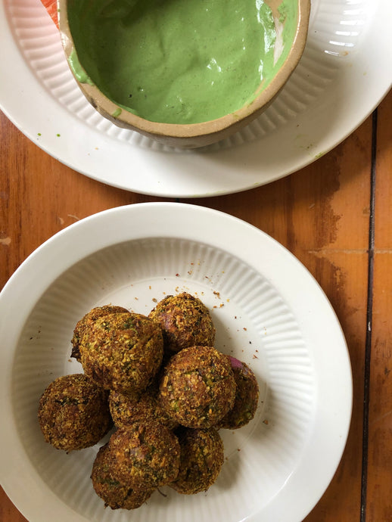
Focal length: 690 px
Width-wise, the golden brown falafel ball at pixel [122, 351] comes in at 45 mm.
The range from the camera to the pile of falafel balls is 397 mm.
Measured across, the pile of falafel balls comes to 112 mm.
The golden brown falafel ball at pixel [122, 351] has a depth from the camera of 370 mm.
